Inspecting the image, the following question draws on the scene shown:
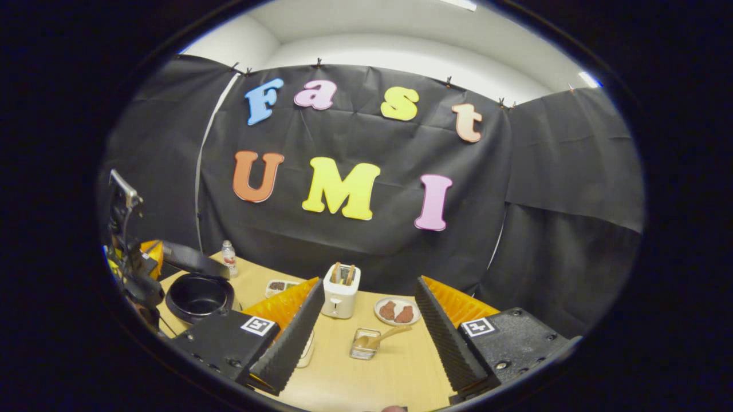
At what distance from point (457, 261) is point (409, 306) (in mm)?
411

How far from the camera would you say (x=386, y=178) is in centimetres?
89.9

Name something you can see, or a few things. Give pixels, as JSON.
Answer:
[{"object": "cooker", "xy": [197, 294]}]

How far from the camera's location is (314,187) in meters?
0.891

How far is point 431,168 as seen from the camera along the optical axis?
890mm

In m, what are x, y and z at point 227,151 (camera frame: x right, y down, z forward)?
(-0.828, -0.390, 0.798)

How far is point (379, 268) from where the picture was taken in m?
0.907

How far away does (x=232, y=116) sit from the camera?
30.31 inches

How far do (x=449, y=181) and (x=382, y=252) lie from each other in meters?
0.535

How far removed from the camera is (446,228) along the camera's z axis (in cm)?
89.0

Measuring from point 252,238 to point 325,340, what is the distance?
0.724 metres

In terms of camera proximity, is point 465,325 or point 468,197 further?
point 468,197

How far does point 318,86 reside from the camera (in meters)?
0.837

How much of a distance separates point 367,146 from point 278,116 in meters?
0.558

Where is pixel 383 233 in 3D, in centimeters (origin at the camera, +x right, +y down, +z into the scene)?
(7.7, 12.9, 89.6)

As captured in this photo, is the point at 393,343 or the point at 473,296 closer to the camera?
the point at 393,343

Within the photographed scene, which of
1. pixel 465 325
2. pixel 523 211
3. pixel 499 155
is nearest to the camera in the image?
pixel 465 325

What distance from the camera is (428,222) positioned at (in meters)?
0.884
